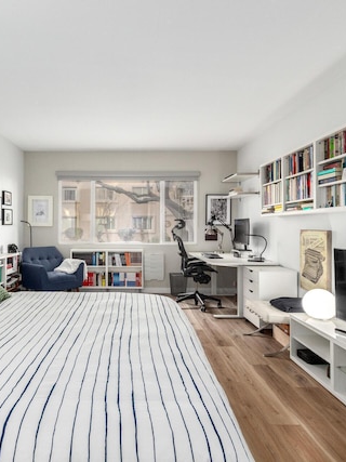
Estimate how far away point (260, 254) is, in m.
4.45
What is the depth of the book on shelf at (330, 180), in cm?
273.2
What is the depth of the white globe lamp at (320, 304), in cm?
263.9
